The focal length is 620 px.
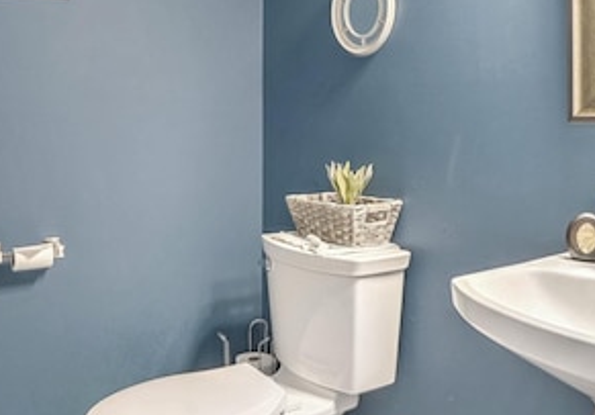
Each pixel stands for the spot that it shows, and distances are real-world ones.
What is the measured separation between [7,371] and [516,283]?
1478 mm

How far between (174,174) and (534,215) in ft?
3.90

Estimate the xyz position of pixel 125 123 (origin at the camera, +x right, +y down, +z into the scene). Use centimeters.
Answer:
(-55, -27, 196)

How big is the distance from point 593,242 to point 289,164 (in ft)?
3.63

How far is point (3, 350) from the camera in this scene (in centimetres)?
188

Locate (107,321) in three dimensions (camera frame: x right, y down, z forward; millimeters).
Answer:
(-595, 347, 2025)

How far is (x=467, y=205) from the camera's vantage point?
4.86 ft

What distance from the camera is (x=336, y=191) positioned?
169cm

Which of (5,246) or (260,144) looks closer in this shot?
(5,246)

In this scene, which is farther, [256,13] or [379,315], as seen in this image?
[256,13]

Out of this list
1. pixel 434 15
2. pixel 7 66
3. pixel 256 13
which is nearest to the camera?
pixel 434 15

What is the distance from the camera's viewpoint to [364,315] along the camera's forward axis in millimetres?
1599

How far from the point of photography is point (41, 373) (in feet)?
6.38

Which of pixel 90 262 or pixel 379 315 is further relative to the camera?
pixel 90 262

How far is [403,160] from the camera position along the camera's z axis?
1.64 meters

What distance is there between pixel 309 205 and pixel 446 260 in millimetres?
384

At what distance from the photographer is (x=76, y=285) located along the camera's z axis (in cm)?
196

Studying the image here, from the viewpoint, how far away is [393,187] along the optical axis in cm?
168

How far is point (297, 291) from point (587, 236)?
0.77 metres

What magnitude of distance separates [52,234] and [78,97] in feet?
1.37

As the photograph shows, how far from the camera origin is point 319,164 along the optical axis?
195 centimetres

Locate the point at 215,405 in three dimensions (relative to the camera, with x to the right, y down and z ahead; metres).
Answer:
(-0.18, 0.44, 1.48)

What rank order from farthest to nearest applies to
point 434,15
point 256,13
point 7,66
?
1. point 256,13
2. point 7,66
3. point 434,15
